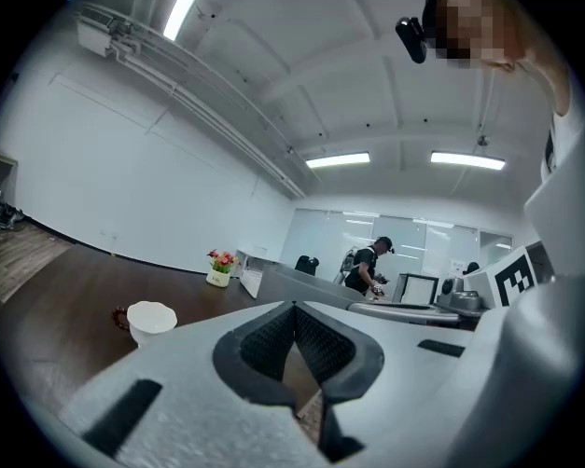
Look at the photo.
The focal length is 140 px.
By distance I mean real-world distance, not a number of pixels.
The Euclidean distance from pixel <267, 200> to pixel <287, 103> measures 228 cm.
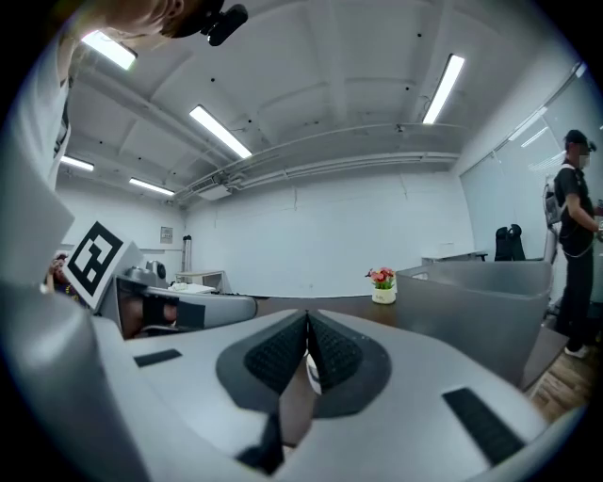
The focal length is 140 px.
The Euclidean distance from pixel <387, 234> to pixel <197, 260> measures 543 cm.
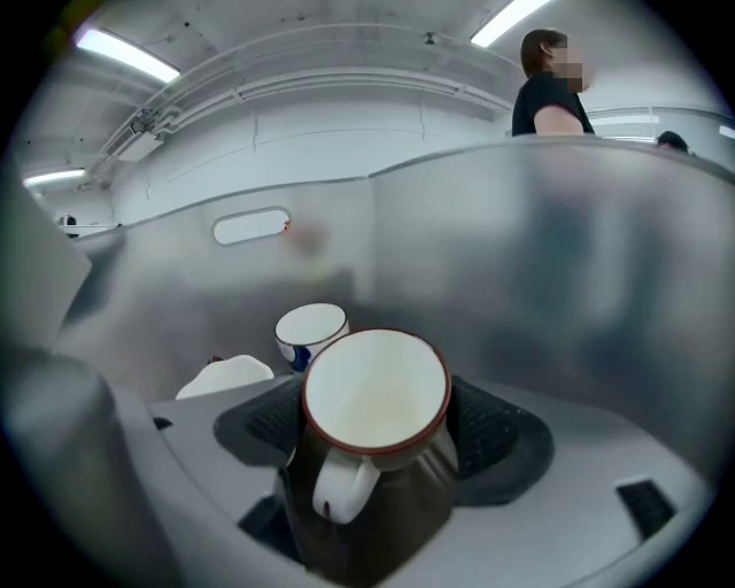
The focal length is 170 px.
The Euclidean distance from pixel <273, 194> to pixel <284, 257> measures 20 cm.
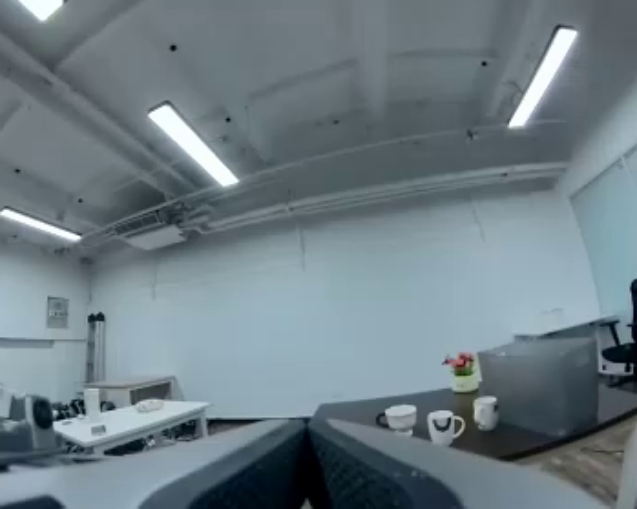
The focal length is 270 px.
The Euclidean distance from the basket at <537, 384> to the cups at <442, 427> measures 30 cm.
